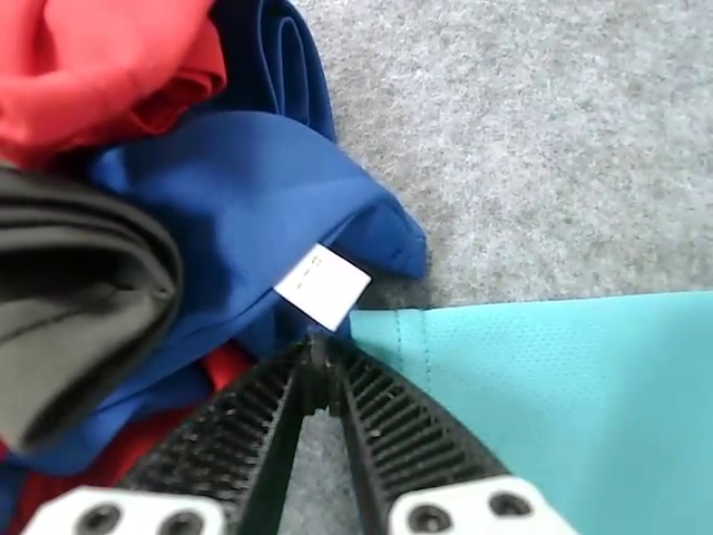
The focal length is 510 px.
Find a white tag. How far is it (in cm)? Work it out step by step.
Position in the image: (325, 284)
Opposite edges: (296, 265), (352, 305)
Size in the image = √((352 − 296)² + (305 − 265)²) = 69 px
Actual size ≈ 1.5 cm
Depth = focal length × actual size / size in the image = 510 × 1.5 / 69 = 11.1 cm
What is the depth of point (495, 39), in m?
0.179
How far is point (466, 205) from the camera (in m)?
0.156
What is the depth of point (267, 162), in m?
0.117
